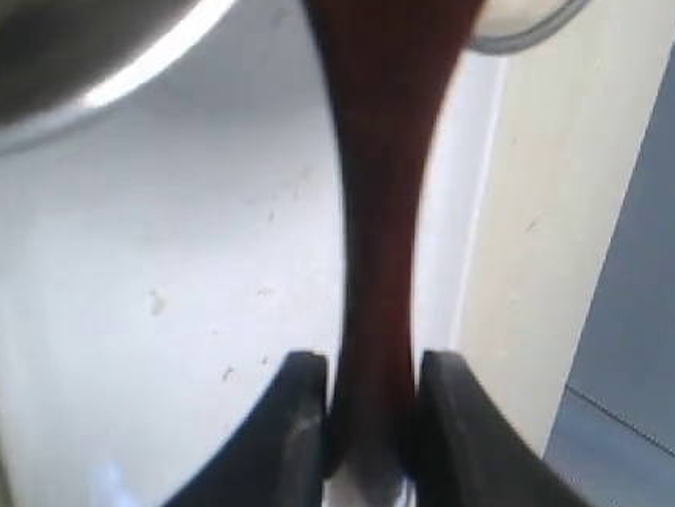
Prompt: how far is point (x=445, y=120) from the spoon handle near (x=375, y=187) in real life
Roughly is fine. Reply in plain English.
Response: About 18 cm, straight-line.

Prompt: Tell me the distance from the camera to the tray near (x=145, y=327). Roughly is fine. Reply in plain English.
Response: Roughly 19 cm.

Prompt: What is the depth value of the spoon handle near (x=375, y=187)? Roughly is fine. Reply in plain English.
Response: Maybe 9 cm.

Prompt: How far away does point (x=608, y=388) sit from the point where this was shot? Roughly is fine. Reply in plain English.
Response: About 96 cm from the camera.

